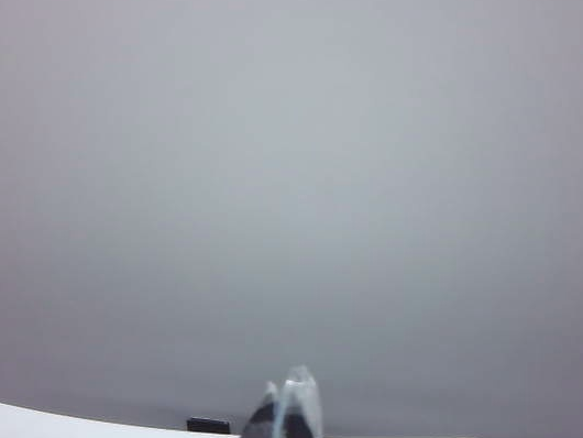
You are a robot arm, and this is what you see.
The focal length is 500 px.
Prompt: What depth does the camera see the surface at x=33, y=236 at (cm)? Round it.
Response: ~96 cm

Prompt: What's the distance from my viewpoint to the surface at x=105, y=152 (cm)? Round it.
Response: ~86 cm

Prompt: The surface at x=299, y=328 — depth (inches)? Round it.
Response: ~34 in

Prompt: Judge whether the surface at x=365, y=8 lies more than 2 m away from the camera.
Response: no

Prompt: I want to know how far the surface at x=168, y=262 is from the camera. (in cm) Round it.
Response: ~90 cm

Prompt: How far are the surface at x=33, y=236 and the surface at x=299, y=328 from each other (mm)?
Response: ~520 mm

